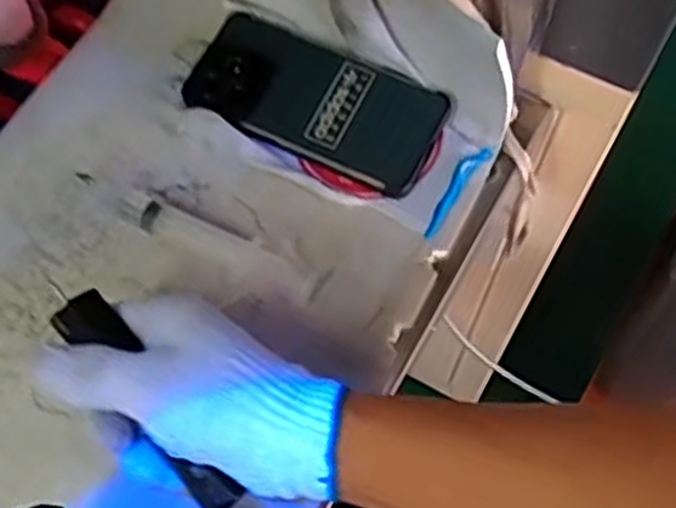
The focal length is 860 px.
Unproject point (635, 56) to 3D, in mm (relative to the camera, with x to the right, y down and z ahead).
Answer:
(187, -124, 546)

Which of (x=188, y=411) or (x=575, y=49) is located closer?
(x=188, y=411)

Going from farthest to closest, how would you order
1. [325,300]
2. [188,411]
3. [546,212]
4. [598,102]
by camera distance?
[546,212], [598,102], [325,300], [188,411]

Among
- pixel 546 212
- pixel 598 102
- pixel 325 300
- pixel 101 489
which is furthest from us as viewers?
pixel 546 212

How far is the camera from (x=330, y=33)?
0.59m

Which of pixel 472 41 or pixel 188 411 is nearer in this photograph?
pixel 188 411

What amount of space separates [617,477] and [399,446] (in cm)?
9.7

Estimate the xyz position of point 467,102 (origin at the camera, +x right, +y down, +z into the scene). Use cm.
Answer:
(8.5, -9.9, 56.5)

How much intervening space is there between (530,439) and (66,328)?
0.770 ft

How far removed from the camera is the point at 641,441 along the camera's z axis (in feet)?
1.30

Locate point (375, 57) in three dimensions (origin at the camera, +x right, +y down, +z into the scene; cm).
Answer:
(2.5, -13.1, 57.6)

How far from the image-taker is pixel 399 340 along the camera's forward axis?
20.41 inches

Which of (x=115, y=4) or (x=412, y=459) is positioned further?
(x=115, y=4)

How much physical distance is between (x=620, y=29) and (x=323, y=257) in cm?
23.3

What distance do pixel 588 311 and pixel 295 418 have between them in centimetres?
132.3

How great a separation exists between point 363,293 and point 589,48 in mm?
215

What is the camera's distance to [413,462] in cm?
40.4

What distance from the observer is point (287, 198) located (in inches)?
21.63

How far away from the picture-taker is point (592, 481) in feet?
1.27

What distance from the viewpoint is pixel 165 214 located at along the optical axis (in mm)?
527

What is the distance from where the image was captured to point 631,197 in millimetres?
1487

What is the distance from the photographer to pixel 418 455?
402mm

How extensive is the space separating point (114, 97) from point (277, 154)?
0.401 feet
